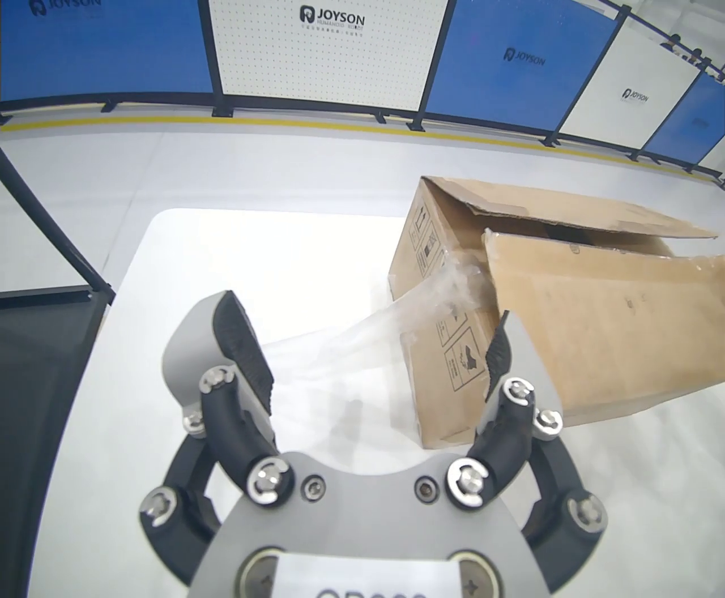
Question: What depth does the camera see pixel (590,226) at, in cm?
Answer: Around 21.1 cm.

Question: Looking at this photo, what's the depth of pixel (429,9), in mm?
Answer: Around 1590 mm.

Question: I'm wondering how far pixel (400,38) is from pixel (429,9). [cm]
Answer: Around 23.6 cm.

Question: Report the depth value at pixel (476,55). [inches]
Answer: Around 72.4 in.

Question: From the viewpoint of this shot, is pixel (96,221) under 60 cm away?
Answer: No.

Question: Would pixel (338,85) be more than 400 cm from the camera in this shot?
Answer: No.

